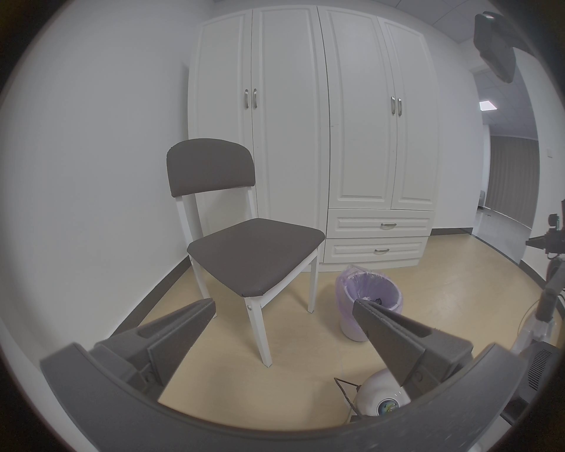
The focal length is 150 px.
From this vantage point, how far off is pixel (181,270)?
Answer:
970 mm
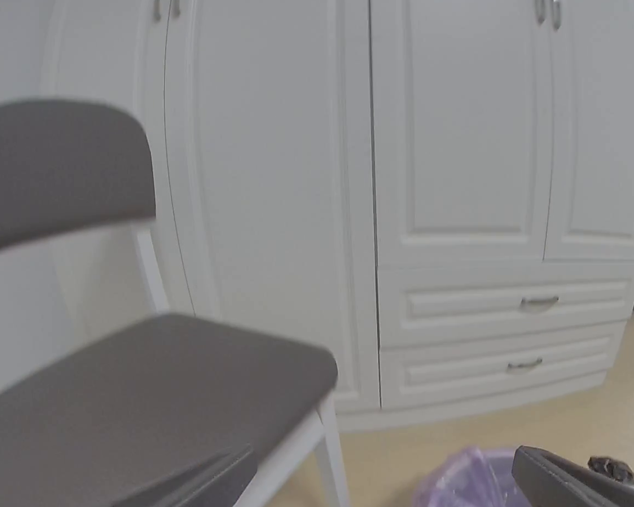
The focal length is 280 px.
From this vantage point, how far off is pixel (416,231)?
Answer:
543 mm
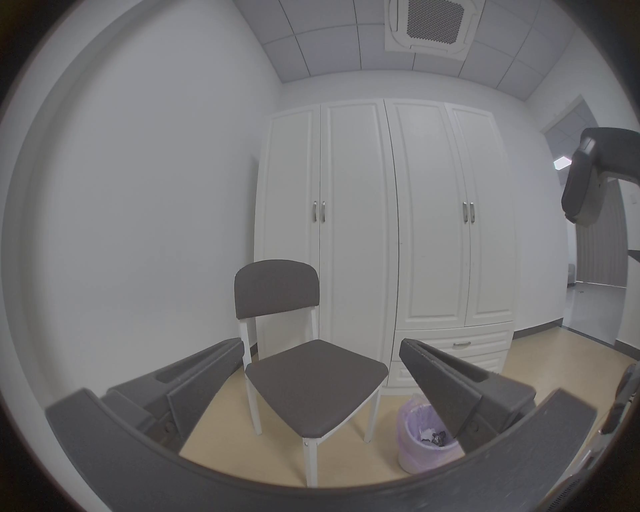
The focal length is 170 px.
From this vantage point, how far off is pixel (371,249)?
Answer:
831 mm
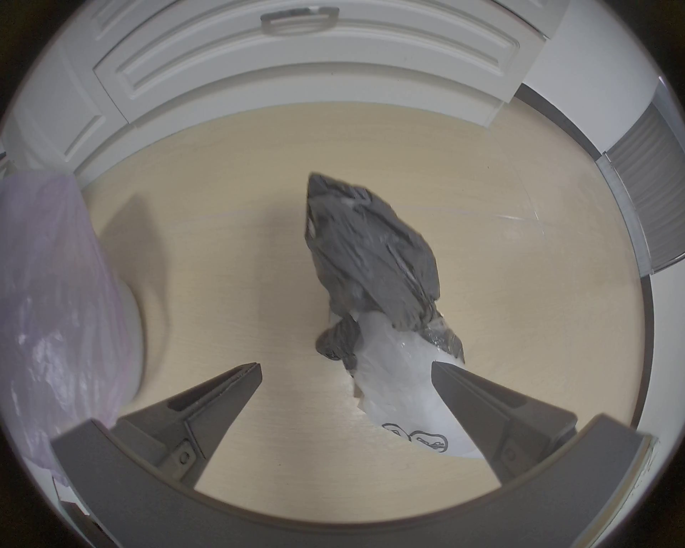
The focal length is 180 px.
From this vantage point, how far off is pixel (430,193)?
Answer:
215 mm
